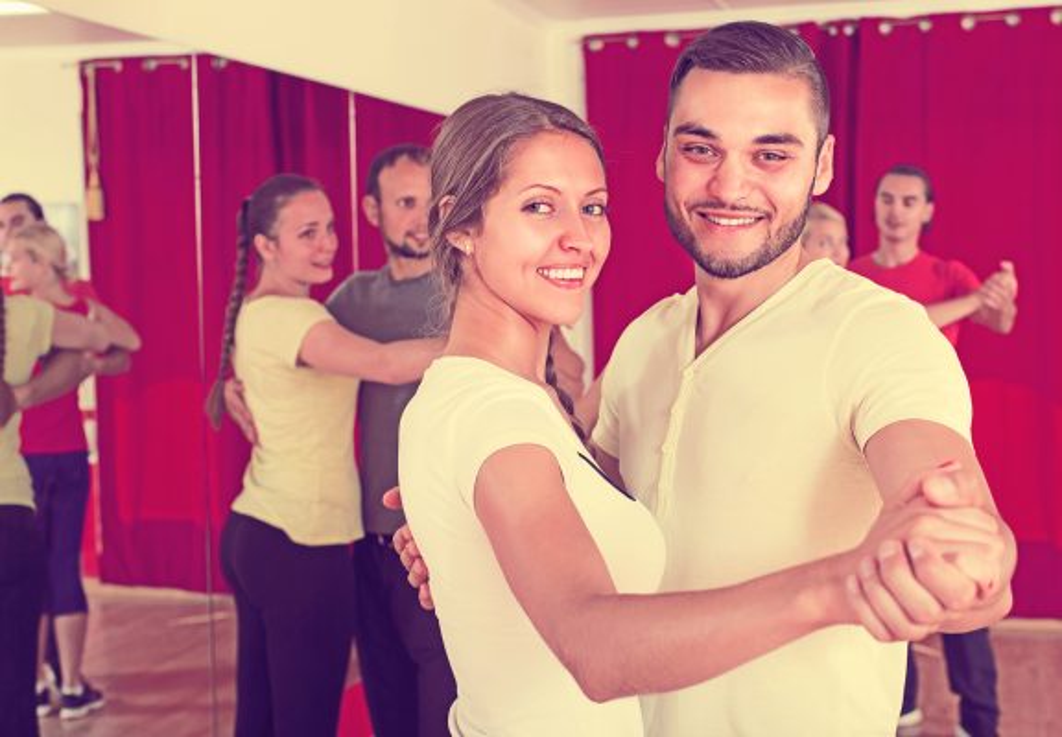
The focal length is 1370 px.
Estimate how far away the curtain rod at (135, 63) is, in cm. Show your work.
Edges: (79, 66), (190, 62)
Physical span ≈ 22.7 cm
Apparent span = √((190 − 79)² + (66 − 62)²) = 111 px
Depth = focal length × physical span ÷ apparent span = 1370 × 22.7 ÷ 111 = 280.2 cm
